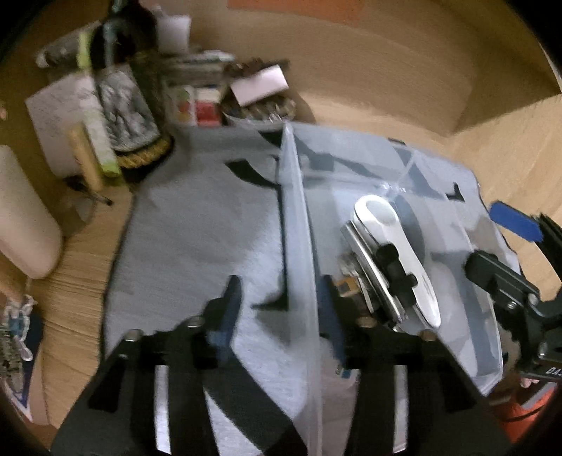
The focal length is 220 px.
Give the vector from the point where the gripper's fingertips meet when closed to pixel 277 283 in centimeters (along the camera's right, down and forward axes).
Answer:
(-0.3, 1.2, 4.6)

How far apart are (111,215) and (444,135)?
66.6 cm

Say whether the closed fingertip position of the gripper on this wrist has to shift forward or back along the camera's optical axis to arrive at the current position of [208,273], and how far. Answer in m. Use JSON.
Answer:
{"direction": "forward", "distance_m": 0.042}

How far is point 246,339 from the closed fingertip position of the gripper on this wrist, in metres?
0.057

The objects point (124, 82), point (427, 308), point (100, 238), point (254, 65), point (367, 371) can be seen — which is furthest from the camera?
point (254, 65)

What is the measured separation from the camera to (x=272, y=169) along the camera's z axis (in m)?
0.258

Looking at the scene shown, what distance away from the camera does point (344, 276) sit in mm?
185

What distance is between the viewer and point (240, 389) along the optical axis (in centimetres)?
12.0

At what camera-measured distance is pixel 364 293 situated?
16.6 centimetres

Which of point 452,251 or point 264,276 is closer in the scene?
point 264,276

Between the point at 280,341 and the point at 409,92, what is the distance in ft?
1.531

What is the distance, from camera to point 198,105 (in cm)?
22.2

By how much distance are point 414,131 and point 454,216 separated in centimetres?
23.0

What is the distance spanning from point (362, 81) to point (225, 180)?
303 mm

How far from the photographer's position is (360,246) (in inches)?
7.13

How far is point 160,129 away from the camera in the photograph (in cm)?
18.0

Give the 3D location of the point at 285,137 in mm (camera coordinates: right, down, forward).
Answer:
(4, -82, 184)

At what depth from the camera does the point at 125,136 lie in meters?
0.152

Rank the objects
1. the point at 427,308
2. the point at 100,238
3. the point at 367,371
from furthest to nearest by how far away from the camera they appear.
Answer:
the point at 100,238 > the point at 427,308 > the point at 367,371

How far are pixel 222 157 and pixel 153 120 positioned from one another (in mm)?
103

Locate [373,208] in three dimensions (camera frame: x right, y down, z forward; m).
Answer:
(0.088, -0.018, 0.192)

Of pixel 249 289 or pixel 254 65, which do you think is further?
pixel 254 65

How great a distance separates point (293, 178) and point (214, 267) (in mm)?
99

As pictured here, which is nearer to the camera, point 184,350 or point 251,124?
point 184,350

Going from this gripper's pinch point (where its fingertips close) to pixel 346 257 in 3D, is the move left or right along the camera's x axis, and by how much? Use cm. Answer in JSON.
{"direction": "right", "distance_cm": 6.2}

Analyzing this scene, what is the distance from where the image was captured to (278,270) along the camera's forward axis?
0.183m

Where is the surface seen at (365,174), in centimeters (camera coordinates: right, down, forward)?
(10.3, -6.4, 24.2)
